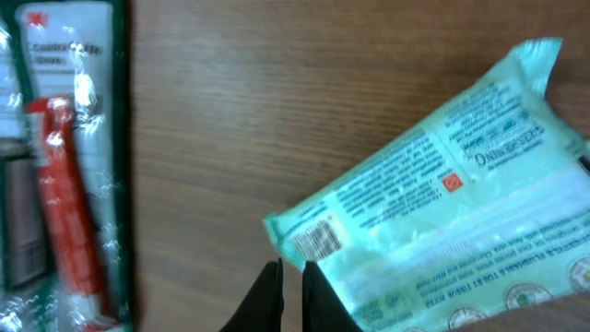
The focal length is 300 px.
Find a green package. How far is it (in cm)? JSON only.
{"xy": [433, 231], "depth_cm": 10.0}
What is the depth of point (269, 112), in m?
0.150
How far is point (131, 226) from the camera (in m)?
0.192
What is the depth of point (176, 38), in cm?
16.4
